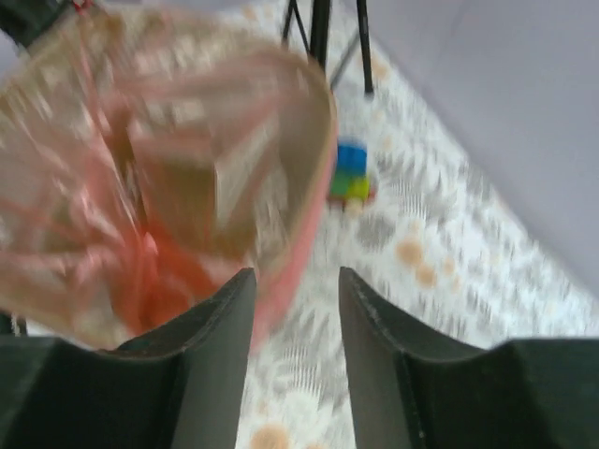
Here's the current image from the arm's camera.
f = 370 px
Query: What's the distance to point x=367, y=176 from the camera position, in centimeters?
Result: Approximately 58.7 cm
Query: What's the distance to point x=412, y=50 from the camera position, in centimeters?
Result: Approximately 63.4 cm
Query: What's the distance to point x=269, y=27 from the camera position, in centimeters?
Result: Approximately 72.1 cm
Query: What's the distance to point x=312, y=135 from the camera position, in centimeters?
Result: Approximately 25.0 cm
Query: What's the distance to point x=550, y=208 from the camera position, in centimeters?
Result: Approximately 52.1 cm
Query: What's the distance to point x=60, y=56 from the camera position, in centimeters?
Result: Approximately 28.3 cm
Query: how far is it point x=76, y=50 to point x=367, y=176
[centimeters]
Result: Approximately 41.7 cm
